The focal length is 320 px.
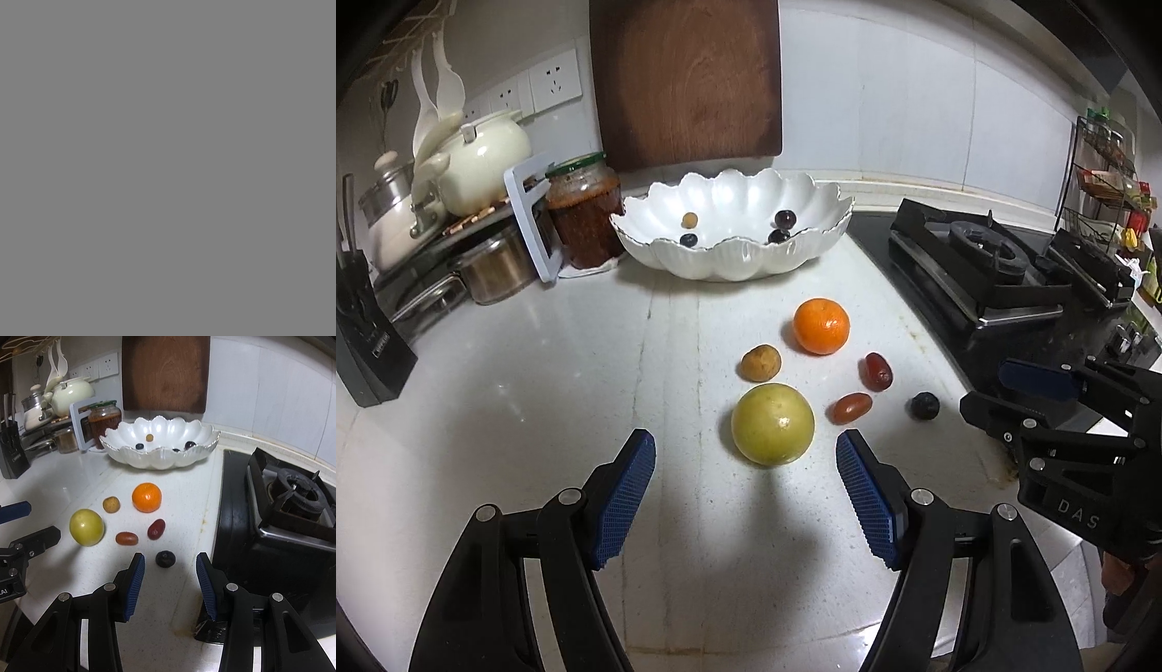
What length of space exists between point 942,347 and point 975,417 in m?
0.13

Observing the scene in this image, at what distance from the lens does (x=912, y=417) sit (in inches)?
7.89

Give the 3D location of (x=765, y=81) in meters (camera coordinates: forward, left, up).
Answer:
(0.331, -0.029, 0.383)

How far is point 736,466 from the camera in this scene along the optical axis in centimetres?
18.6

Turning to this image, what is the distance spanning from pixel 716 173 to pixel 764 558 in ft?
1.67

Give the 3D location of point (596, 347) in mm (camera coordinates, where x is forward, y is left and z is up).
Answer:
(272, 137, 3)

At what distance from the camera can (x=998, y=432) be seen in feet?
0.38

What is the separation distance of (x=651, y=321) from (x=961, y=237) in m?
0.36

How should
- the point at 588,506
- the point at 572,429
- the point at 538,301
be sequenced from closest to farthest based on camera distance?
the point at 588,506 < the point at 572,429 < the point at 538,301

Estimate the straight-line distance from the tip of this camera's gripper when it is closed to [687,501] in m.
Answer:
0.07

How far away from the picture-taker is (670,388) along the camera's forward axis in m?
0.23

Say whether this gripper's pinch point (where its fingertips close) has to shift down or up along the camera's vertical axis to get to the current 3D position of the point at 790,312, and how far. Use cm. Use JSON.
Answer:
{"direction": "up", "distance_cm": 7.0}

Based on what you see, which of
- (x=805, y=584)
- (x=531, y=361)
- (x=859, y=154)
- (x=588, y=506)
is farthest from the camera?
(x=859, y=154)

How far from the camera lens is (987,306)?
0.24 meters

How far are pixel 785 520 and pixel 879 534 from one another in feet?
0.34

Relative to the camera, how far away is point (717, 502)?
17.0cm

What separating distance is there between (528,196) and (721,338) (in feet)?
0.98

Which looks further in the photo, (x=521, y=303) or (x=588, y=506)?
(x=521, y=303)

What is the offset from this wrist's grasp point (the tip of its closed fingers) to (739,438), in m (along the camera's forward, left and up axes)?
(0.039, 0.003, -0.012)

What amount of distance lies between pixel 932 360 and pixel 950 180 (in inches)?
19.90

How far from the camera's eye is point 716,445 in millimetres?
198

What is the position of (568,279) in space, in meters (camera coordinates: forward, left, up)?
(0.373, 0.238, 0.096)

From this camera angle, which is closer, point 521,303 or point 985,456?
point 985,456

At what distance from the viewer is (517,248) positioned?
1.091ft

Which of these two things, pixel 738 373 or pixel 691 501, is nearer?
pixel 691 501

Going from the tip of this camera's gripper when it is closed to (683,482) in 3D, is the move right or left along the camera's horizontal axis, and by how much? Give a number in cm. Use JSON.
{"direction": "left", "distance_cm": 3.8}

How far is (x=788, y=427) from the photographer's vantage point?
163 mm
